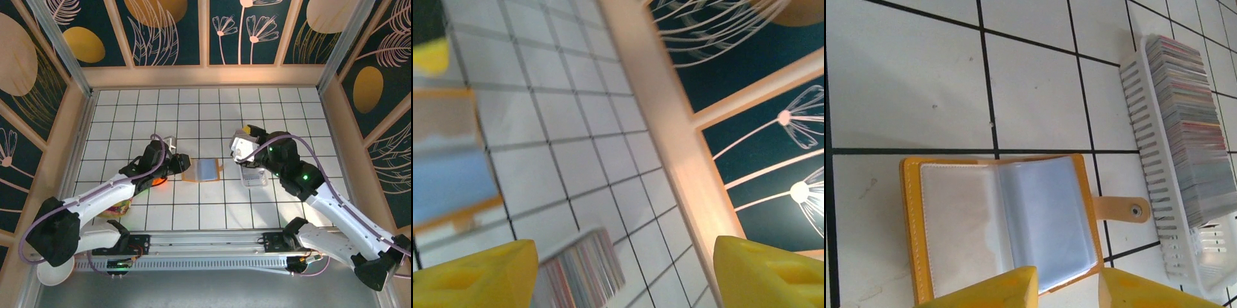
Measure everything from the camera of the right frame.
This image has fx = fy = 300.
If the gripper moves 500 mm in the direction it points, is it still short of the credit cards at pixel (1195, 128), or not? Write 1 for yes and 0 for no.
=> 0
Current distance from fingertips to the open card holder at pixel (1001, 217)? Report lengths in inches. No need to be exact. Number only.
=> 5
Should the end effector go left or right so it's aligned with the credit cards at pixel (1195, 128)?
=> right
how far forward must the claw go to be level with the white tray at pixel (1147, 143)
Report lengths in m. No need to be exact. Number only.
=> 0.22
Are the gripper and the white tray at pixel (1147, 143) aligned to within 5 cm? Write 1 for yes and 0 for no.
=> 0
